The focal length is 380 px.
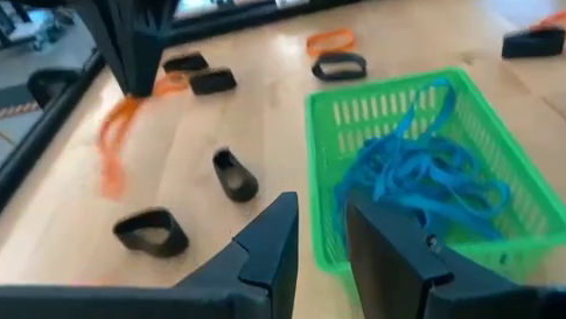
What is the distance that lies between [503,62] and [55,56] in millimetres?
3700

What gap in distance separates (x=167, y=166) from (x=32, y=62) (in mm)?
3671

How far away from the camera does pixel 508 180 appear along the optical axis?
0.657 ft

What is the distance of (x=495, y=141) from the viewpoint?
0.212 m

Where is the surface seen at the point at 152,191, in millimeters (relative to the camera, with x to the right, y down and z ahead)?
(-112, 27, 328)

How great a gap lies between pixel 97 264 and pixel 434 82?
27.7cm

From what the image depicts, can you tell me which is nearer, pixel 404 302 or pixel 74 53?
pixel 404 302

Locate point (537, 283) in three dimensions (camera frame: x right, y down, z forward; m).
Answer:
(0.134, 0.065, 0.197)

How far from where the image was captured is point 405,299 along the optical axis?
0.069 m

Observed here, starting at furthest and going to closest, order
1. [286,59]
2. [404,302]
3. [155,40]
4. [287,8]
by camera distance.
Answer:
[287,8] > [286,59] > [155,40] > [404,302]

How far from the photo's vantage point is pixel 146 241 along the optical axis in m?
0.265

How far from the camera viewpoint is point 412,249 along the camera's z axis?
0.070m

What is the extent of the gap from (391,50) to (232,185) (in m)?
0.248

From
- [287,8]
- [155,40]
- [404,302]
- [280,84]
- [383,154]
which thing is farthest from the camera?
[287,8]

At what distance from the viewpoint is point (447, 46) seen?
396 mm

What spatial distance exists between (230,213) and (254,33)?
1.102 ft

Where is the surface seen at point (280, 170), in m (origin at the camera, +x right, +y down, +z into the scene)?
(-0.002, 0.008, 0.311)

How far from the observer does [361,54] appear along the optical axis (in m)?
0.426

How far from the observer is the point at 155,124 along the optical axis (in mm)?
412

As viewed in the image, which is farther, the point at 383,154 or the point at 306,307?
the point at 383,154

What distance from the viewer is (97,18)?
0.653 feet

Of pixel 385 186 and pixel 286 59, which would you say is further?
pixel 286 59
